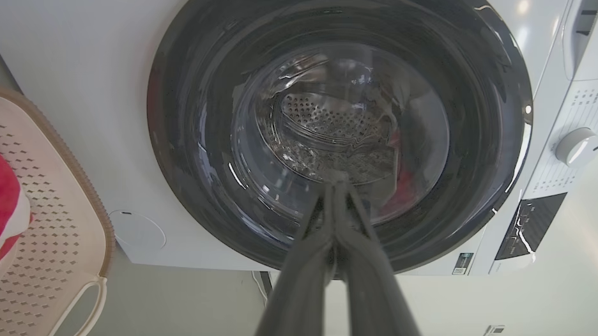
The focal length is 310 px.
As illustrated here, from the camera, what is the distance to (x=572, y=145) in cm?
35.6

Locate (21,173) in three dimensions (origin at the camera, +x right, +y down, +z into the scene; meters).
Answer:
(-0.325, 0.006, 0.395)

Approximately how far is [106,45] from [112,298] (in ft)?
1.614

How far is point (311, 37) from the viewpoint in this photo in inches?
13.21

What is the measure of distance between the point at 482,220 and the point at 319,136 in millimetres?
263

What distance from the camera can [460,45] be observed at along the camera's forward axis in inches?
11.57

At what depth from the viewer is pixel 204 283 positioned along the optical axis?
0.978 metres

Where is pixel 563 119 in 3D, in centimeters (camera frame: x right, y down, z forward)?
(33.2, -5.9, 34.5)

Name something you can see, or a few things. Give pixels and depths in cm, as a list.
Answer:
- laundry basket (38, 179): 40.3 cm

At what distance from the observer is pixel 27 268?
44.9 cm

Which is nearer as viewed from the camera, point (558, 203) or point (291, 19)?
point (291, 19)

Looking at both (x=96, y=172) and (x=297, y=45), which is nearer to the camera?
(x=297, y=45)

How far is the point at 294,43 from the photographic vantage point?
1.129 ft

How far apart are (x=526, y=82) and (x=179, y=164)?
43.4 cm

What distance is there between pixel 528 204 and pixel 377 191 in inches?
9.32

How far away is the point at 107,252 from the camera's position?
462 mm

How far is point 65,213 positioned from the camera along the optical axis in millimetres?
435
